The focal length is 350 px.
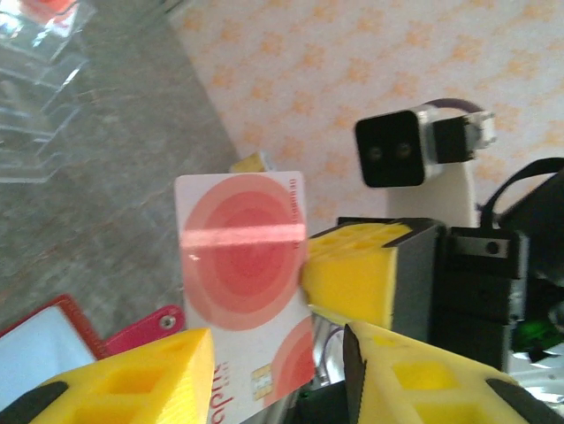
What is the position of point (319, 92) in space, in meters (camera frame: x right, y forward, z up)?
(0.076, 0.705, 0.242)

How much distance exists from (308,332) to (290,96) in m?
0.647

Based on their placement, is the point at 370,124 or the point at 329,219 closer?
the point at 370,124

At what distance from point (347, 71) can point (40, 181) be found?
595mm

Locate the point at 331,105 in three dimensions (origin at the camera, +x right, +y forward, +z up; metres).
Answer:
(0.101, 0.701, 0.213)

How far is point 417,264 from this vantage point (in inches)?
5.89

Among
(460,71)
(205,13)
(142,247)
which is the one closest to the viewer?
(142,247)

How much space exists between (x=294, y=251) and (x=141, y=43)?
519 mm

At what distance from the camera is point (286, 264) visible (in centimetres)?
13.1

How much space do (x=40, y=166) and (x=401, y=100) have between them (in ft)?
2.007

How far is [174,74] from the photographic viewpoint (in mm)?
584

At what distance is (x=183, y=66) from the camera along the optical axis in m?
0.647

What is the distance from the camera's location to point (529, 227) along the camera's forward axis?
0.678ft

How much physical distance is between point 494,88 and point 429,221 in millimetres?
605

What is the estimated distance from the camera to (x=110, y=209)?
298mm

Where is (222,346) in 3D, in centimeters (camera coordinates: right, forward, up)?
(-2.0, 11.4, -4.4)

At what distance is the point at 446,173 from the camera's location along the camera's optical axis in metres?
0.191

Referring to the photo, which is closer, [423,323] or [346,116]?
[423,323]

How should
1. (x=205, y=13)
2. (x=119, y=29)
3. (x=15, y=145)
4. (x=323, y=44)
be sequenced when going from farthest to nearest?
1. (x=205, y=13)
2. (x=323, y=44)
3. (x=119, y=29)
4. (x=15, y=145)

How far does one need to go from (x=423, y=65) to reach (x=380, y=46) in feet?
0.293

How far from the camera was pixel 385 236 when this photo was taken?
156mm

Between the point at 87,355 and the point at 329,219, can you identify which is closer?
the point at 87,355

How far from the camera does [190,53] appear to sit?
0.763 m
